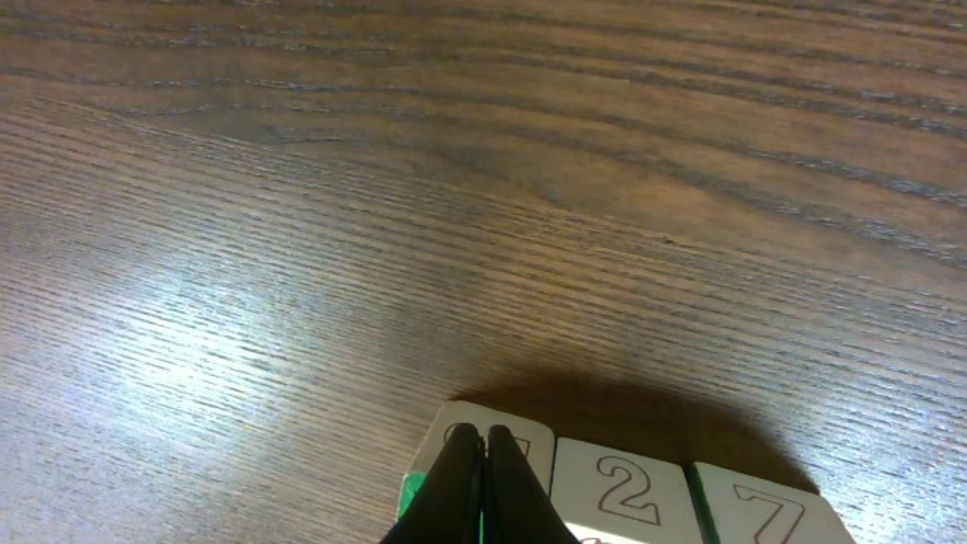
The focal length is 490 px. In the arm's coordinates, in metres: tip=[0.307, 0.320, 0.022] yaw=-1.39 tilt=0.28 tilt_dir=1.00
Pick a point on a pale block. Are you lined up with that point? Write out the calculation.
Pale block: at (620, 491)
Going straight down, the gripper lands at: (503, 381)
Gap right in the picture ≈ 0.029 m
Gap up in the picture ≈ -0.015 m
Picture right, in the arm's axes = (cos(yaw), sin(yaw)) = (cos(-1.39), sin(-1.39)) = (0.180, -0.984)
Picture up, in the arm's axes = (-sin(yaw), cos(yaw)) = (0.984, 0.180)
Move = gap right × picture right + gap up × picture up = 0.029 × (0.180, -0.984) + (-0.015) × (0.984, 0.180) = (-0.010, -0.031) m
Goal = tip + move = (0.307, 0.320) + (-0.010, -0.031) = (0.297, 0.289) m
Distance to move = √((-0.010)² + (-0.031)²) = 0.033 m
Lined up (within 0.02 m)? 0.033 ≥ 0.02, so no
